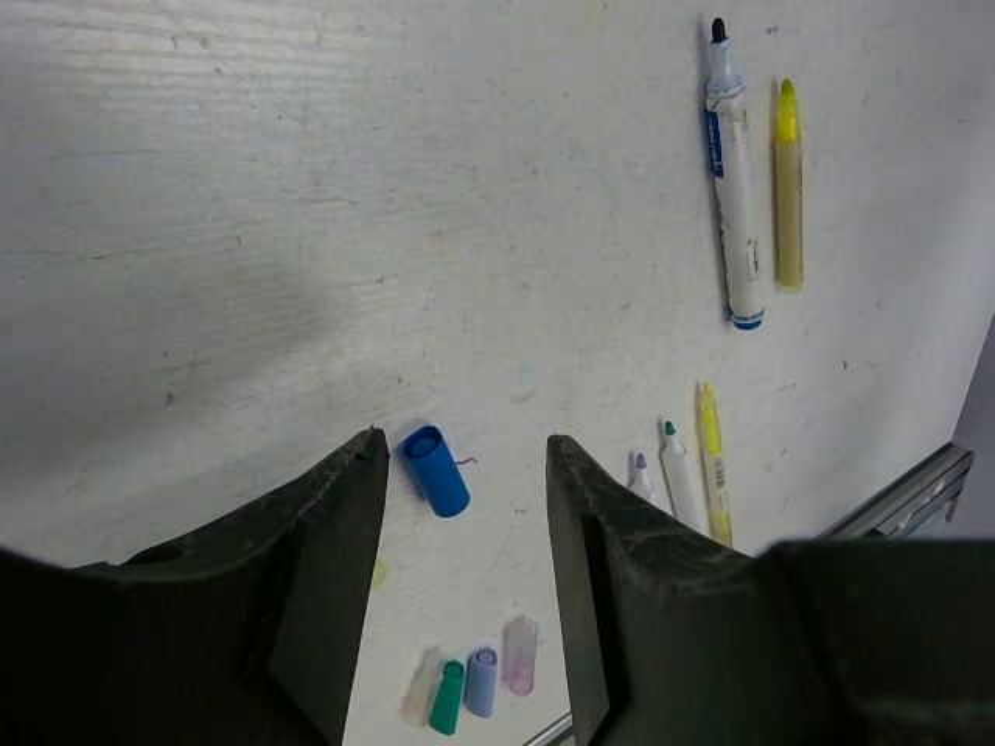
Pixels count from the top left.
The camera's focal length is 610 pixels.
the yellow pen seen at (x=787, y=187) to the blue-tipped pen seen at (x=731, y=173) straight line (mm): 51
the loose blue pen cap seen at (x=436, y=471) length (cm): 3
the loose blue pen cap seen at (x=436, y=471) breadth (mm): 15
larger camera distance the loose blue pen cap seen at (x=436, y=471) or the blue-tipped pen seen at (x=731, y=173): blue-tipped pen
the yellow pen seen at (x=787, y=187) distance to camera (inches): 11
